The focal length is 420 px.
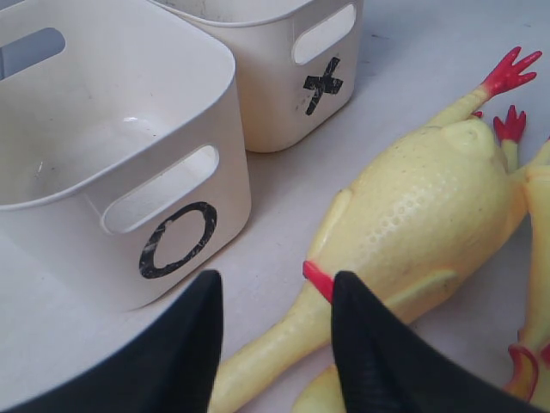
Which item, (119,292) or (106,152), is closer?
(119,292)

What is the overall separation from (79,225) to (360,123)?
298 millimetres

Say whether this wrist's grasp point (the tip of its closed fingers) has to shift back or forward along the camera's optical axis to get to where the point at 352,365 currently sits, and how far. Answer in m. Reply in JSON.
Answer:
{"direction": "back", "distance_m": 0.025}

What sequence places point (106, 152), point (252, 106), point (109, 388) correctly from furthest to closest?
1. point (106, 152)
2. point (252, 106)
3. point (109, 388)

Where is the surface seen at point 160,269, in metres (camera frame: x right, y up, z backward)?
(-0.079, -0.057, -0.297)

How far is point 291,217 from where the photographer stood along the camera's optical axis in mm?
365

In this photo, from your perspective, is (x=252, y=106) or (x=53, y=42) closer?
(x=252, y=106)

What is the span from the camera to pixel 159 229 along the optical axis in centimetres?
27.1

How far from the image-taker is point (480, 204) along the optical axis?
213 millimetres

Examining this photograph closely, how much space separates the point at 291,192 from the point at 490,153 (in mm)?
194

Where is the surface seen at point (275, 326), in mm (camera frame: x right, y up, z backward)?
(1, -78, -239)

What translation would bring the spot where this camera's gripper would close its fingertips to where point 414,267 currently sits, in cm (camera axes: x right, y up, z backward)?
(7.1, -0.9, -10.1)

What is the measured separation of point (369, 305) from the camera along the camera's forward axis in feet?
0.31

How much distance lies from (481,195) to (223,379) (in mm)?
166

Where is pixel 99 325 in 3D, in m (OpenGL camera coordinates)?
(-0.129, -0.102, -0.316)

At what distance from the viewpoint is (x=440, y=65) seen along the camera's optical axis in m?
0.48

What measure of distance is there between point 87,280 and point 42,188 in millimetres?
191

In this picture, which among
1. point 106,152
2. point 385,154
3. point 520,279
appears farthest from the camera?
point 106,152

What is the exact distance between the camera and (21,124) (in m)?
0.41

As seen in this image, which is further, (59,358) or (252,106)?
(252,106)

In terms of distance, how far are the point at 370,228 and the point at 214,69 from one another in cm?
16.3

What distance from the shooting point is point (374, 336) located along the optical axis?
0.08 metres

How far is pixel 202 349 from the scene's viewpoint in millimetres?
94

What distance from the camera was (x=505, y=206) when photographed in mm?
225

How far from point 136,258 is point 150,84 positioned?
216 mm

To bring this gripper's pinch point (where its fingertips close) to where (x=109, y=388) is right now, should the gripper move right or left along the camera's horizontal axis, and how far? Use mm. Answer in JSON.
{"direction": "left", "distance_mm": 26}

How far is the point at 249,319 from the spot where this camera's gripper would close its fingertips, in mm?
200
